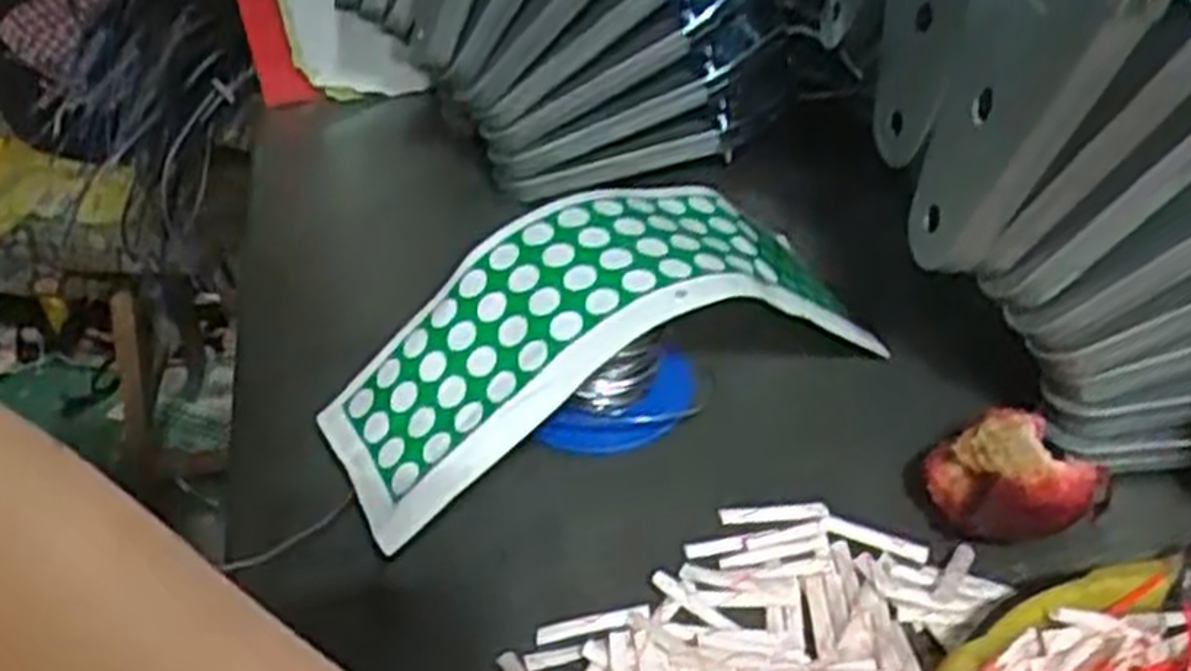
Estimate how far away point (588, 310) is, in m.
0.33
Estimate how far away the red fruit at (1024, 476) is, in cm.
32.8
